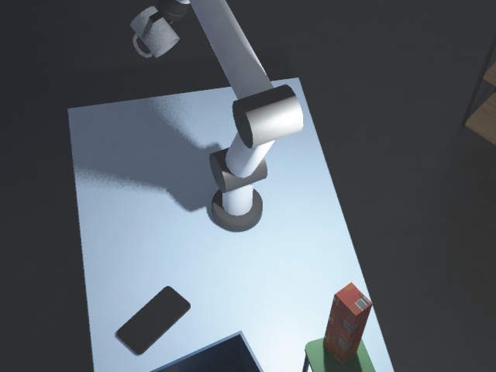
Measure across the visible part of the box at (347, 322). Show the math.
Actual size: about 5.9 cm
Opposite edges: (329, 317), (364, 328)
Size in pixels = sqrt((364 - 329)^2 + (328 - 317)^2) = 37 px
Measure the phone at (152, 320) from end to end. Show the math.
Actual size: about 15.9 cm
Opposite edges: (127, 344), (180, 294)
Size in pixels = sqrt((180 - 127)^2 + (344 - 294)^2) = 73 px
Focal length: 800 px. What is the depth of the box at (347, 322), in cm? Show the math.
Distance from the camera = focal length * actual size / size in pixels = 800 * 5.9 / 37 = 127.6 cm
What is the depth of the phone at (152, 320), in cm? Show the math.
Distance from the camera = focal length * actual size / size in pixels = 800 * 15.9 / 73 = 174.2 cm
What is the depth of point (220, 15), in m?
1.650
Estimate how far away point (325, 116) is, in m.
2.910
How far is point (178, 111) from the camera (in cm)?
208.9
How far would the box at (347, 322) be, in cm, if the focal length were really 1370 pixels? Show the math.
Distance from the camera = focal length * actual size / size in pixels = 1370 * 5.9 / 37 = 218.5 cm
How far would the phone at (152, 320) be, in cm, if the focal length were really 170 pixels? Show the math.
Distance from the camera = focal length * actual size / size in pixels = 170 * 15.9 / 73 = 37.0 cm
